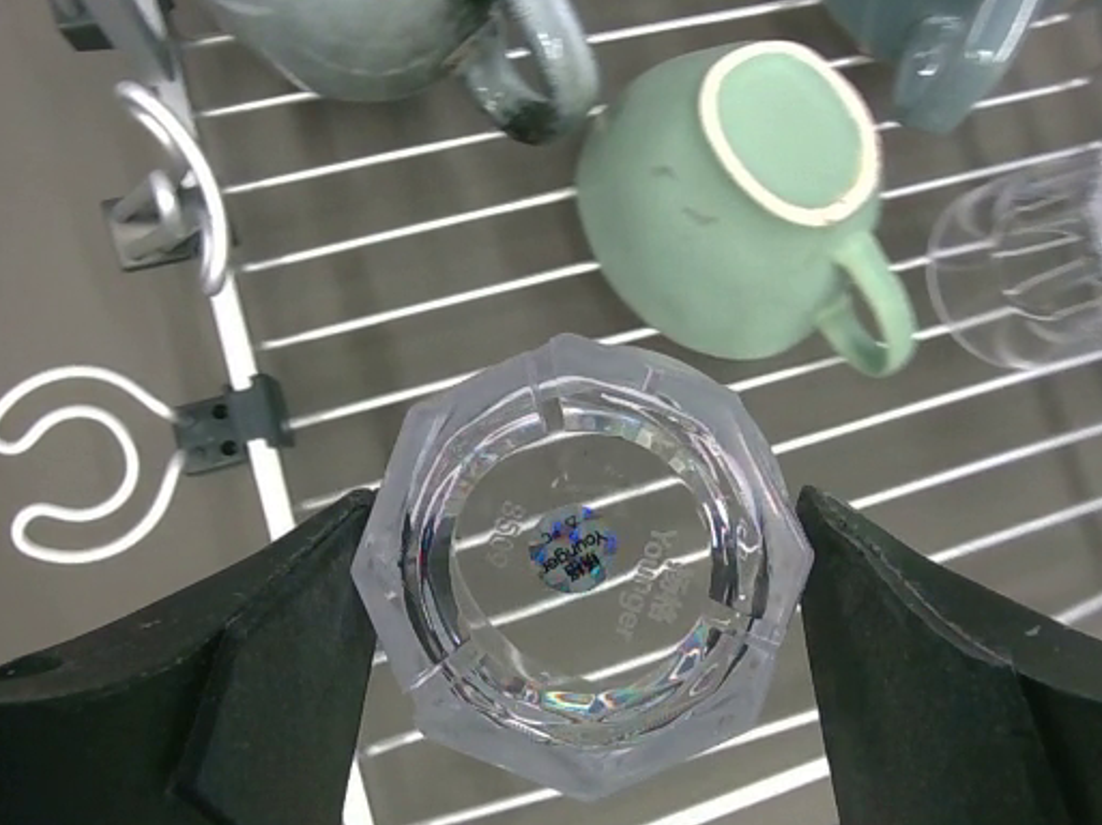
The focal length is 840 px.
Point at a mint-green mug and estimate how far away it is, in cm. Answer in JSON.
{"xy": [729, 175], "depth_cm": 20.3}
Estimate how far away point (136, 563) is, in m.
0.267
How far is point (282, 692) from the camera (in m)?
0.098
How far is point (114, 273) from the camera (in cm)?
27.6
